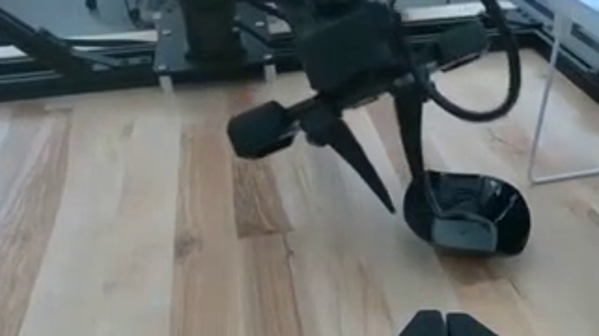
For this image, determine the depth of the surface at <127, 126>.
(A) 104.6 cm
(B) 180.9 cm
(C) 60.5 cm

(C)

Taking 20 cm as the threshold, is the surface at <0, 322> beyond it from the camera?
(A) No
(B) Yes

(B)

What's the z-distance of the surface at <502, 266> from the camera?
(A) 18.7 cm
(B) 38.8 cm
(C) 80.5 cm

(B)

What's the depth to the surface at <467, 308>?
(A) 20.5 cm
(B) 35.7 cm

(B)

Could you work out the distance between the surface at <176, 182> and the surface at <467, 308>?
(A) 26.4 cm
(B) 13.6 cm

(A)

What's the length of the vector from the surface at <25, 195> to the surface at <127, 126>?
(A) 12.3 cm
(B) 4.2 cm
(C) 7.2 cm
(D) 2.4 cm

(A)

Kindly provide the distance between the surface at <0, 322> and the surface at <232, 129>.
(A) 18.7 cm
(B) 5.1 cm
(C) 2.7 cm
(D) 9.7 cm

(A)

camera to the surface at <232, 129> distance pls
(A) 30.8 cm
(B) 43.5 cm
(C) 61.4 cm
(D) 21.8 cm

(B)

